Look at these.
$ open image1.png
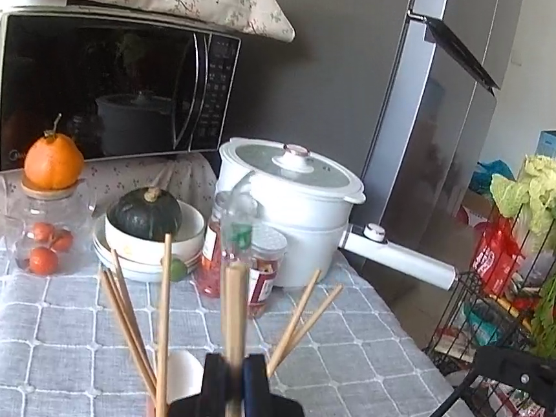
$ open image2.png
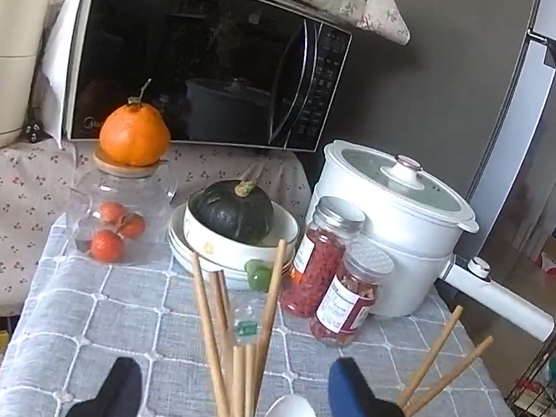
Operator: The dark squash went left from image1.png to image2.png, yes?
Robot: no
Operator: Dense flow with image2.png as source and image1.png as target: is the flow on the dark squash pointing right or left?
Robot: left
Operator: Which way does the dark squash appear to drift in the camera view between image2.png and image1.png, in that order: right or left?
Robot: left
